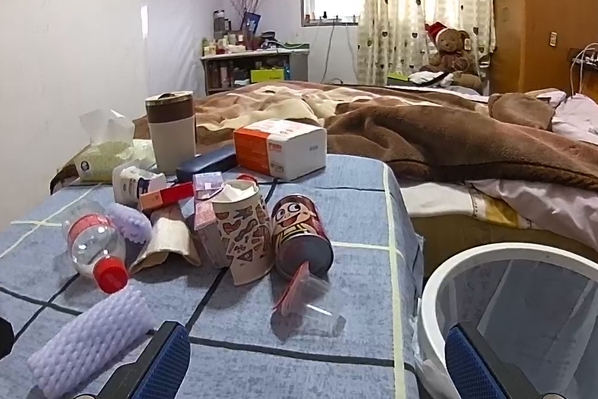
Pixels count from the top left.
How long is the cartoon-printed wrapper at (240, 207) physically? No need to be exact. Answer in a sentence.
I make the cartoon-printed wrapper at (240, 207) about 92 millimeters.
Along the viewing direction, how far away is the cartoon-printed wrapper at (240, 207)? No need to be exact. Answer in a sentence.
That's 305 millimeters.
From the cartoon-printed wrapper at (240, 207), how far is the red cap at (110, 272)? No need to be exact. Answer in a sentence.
They're about 127 millimeters apart.
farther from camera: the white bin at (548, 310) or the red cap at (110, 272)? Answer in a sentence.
The white bin is further.
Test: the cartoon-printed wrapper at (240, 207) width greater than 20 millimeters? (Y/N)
Y.
